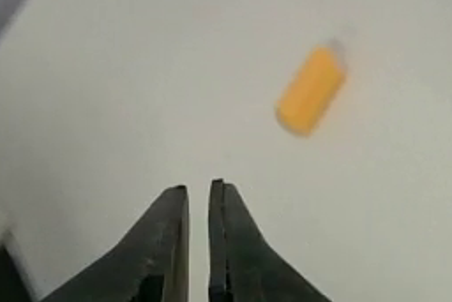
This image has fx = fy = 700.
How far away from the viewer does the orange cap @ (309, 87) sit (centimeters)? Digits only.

35.9

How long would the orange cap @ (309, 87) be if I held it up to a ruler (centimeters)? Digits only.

5.5

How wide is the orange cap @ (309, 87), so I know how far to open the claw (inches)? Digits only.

0.9

